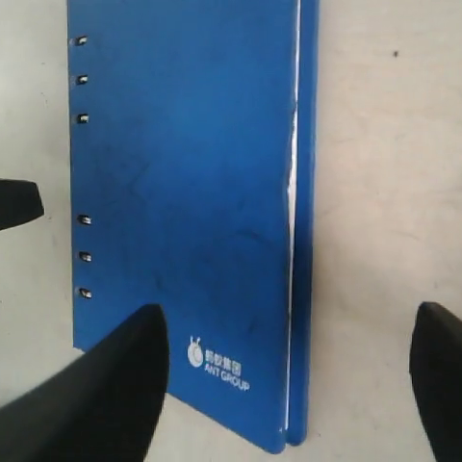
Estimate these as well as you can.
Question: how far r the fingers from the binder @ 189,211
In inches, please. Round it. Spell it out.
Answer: three inches

